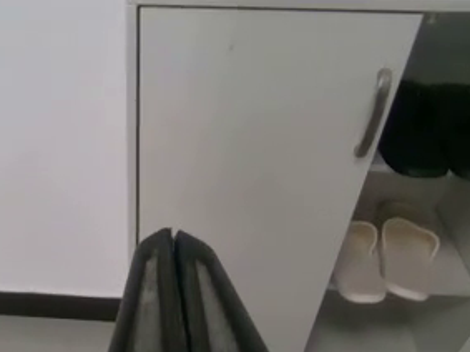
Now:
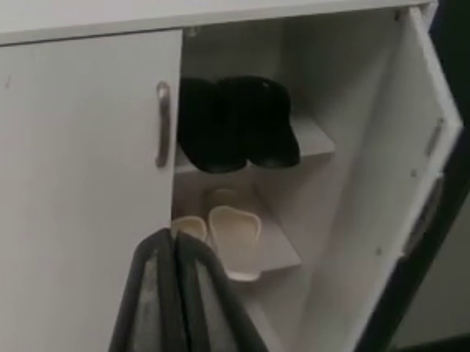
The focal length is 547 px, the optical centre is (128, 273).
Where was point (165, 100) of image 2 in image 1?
[383, 88]
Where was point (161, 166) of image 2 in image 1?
[360, 157]
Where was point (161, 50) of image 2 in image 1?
[395, 35]
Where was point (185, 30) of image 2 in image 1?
[425, 16]
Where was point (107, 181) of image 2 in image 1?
[300, 162]
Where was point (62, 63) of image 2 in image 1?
[290, 35]
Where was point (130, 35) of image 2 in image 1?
[366, 15]
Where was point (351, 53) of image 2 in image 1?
out of view
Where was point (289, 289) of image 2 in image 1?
[454, 321]
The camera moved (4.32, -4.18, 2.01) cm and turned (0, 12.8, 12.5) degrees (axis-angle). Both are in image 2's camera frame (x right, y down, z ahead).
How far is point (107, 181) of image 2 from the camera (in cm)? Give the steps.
Same point in image 1: (300, 162)
Lens distortion: small
Corrected for the turn = (300, 162) rotated by (0, -12.8, -12.5) degrees = (147, 146)
Shift in x = 147 - 107 = 40 px
Pixels from centre = 147 - 128 = 19 px
Depth = (focal length * move right - pixels from centre * move ahead) / shift = (547 * 4.32 - 19 * 2.01) / 40 = (2363.04 - 38.19) / 40 = 2324.85 / 40 = 58.1 cm
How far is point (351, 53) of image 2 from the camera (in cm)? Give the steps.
Same point in image 1: out of view, so can't triangulate
Depth ~ 63.2 cm
